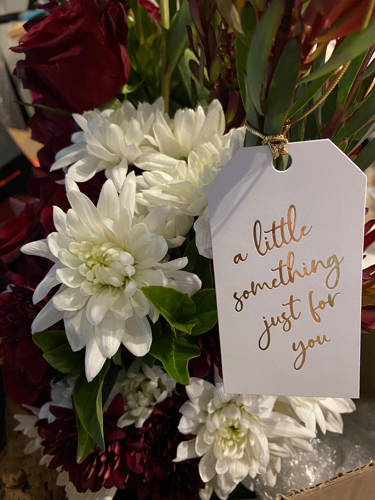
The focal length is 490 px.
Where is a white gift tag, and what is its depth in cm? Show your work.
Pixel: (290, 271)
Edge pixels: (288, 145), (292, 393)
Size in the image = √((292 - 288)² + (393 - 145)²) = 248 px
Actual size ≈ 8.7 cm
Distance = focal length · actual size / size in the image = 490 · 8.7 / 248 = 17.2 cm
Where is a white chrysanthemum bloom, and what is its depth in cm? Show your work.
Pixel: (105, 273)
Edge pixels: (90, 379), (111, 181)
Size in the image = √((111 - 90)² + (379 - 181)²) = 199 px
Actual size ≈ 7.7 cm
Distance = focal length · actual size / size in the image = 490 · 7.7 / 199 = 19.0 cm
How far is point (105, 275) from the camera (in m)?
0.18
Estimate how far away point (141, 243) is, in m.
0.18
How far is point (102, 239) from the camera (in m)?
0.19
